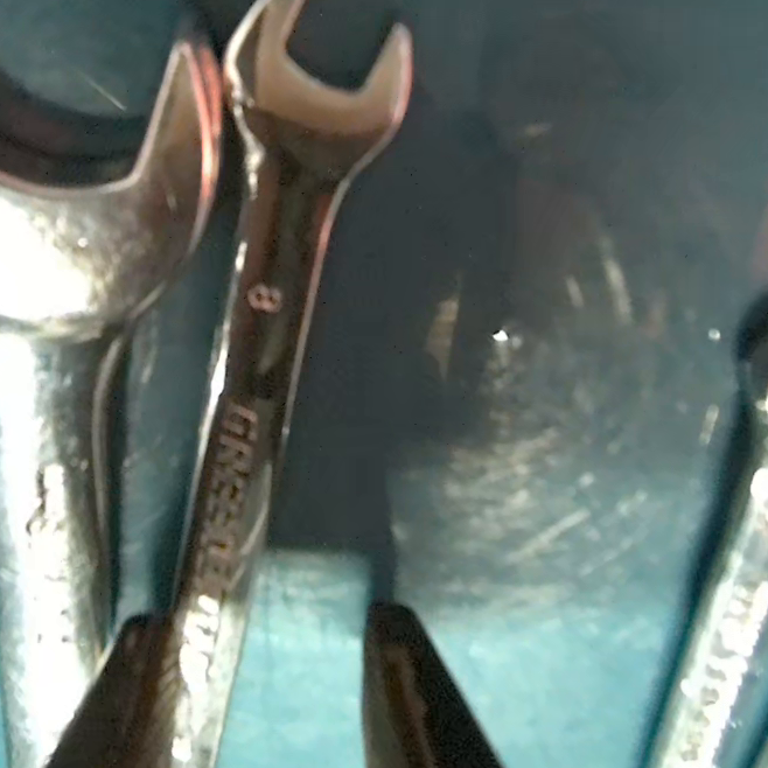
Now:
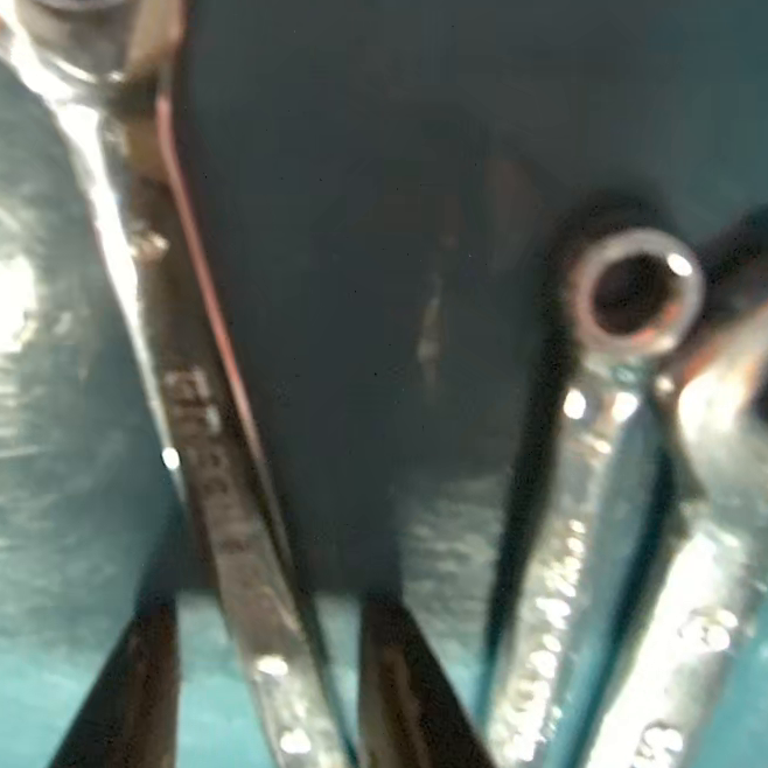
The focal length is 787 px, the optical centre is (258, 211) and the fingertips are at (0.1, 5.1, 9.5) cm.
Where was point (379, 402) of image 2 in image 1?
[575, 469]
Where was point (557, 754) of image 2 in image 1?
out of view
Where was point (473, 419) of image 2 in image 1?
[662, 489]
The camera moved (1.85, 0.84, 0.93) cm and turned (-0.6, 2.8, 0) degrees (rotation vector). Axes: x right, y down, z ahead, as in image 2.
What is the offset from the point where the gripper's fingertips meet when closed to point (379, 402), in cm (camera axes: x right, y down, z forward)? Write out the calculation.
Match in image 1: (575, 469)
Lens distortion: small
Without the rotation = (575, 469) rotated by (0.6, -2.8, 0) degrees = (530, 455)
Parallax in x = 530 - 379 = 151 px
Pixels from centre = 530 - 258 = 272 px
Depth = (focal length × move right - pixels from centre × move ahead) / parallax = (787 × 1.85 - 272 × 0.93) / 151 = (1455.95 - 252.96) / 151 = 1202.99 / 151 = 8.0 cm
Right of the camera = (x - centre x) × depth / focal length = (379 - 258) × 8.0 / 787 = 1.2 cm
Down from the camera = (y - centre y) × depth / focal length = (402 - 211) × 8.0 / 787 = 1.9 cm
From the fingertips = (right, down, depth) - fingertips = (1.2, 1.9, 8.0) - (0.1, 5.1, 9.5) = (1.1, -3.2, -1.5) cm
Between the fingers? no
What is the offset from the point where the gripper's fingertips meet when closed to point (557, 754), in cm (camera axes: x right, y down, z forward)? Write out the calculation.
Match in image 1: out of view, so can't triangulate
Depth by eye ≈ 10.2 cm
Right of the camera ≈ 3.9 cm
Down from the camera ≈ 6.6 cm
From the fingertips = (right, down, depth) - fingertips = (3.9, 6.6, 10.2) - (0.1, 5.1, 9.5) = (3.8, 1.5, 0.7) cm
Between the fingers? maybe
